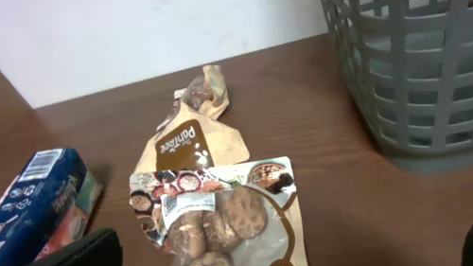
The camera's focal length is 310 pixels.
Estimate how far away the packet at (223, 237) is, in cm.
26.8
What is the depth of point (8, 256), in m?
0.254
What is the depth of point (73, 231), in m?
0.323
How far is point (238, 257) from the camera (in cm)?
25.9
